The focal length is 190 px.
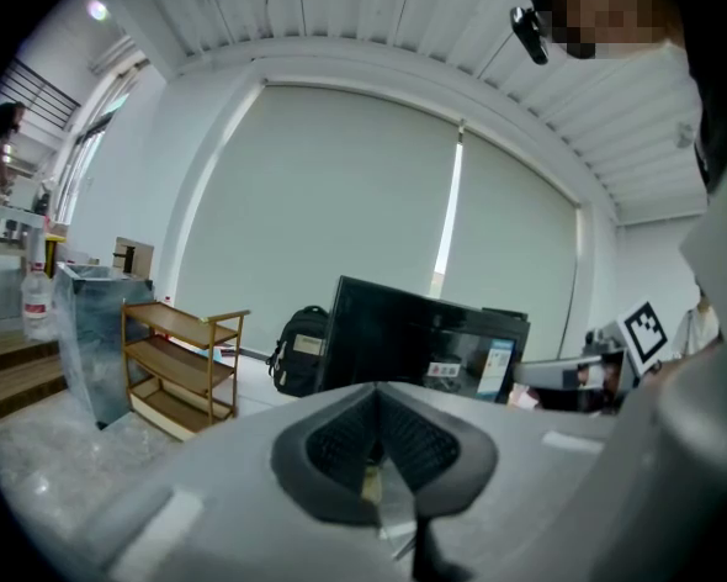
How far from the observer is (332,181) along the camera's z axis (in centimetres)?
120.3

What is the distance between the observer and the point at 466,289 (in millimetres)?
1324

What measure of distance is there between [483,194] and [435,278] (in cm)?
89.5

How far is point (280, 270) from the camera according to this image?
1182 millimetres

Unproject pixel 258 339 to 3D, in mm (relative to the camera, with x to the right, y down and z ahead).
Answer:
(-739, 340, 1186)

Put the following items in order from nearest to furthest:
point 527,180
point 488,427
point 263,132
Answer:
point 488,427, point 263,132, point 527,180

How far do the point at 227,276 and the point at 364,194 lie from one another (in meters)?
1.12

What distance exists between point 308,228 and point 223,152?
1.04 meters

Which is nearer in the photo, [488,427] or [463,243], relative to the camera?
[488,427]

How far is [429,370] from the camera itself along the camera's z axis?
0.27m

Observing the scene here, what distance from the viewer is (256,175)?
1.14 metres

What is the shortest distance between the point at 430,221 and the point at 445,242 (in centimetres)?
19.1

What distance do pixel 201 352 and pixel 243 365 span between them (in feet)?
0.98

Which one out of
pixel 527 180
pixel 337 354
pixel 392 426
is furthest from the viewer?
pixel 527 180

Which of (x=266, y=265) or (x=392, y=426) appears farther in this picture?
(x=266, y=265)

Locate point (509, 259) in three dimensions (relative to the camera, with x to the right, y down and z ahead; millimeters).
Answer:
(1272, -279, 1364)

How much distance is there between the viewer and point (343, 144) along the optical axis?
1.21 meters

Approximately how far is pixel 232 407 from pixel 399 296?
131.9cm

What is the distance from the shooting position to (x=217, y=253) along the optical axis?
3.692 feet

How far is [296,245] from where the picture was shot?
1189 mm

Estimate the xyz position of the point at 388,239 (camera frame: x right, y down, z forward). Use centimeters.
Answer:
(17.4, -35.4, 125.2)

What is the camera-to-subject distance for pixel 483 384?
0.30 metres

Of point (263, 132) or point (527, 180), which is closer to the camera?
point (263, 132)
